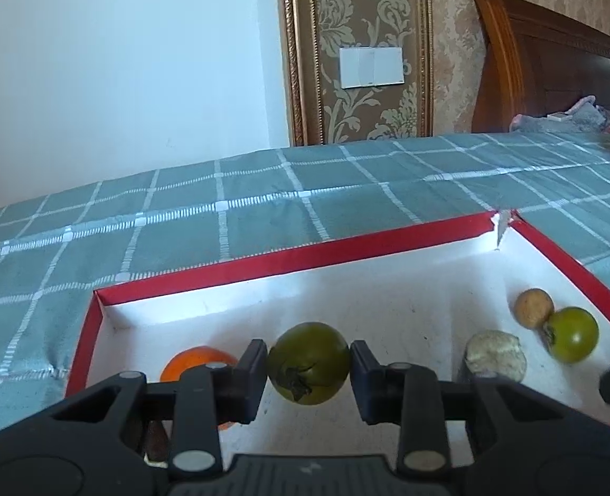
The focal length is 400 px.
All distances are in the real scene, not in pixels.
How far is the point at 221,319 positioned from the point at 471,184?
33.3 centimetres

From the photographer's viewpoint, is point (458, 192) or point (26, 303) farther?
point (458, 192)

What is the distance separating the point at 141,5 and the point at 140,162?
1.049ft

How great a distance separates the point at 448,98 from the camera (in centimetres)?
101.3

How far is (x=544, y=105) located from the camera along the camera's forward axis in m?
1.052

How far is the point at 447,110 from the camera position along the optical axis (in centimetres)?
103.0

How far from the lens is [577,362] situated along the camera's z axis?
0.603 ft

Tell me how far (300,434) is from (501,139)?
0.605m

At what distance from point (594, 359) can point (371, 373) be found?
18.8cm

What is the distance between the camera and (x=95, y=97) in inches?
25.13

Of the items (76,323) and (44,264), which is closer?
(76,323)

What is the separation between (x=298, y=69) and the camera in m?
0.713

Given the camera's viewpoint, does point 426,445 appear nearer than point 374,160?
Yes

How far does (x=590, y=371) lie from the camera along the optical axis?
0.185m

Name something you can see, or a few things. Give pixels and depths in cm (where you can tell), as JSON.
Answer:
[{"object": "teal white-checked tablecloth", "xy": [162, 230], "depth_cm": 37.5}, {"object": "olive-green fruit", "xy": [309, 362], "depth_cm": 13.5}, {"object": "red-rimmed box", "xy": [300, 259], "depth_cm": 26.4}, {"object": "orange tangerine", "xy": [194, 363]}, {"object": "red-rimmed white tray", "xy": [268, 264], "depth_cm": 26.0}]

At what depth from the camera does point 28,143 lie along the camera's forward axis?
0.605 m

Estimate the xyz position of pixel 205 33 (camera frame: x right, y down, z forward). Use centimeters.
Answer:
(-19.9, -42.9, 68.5)

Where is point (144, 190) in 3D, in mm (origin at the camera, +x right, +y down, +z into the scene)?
(-207, -74, 475)
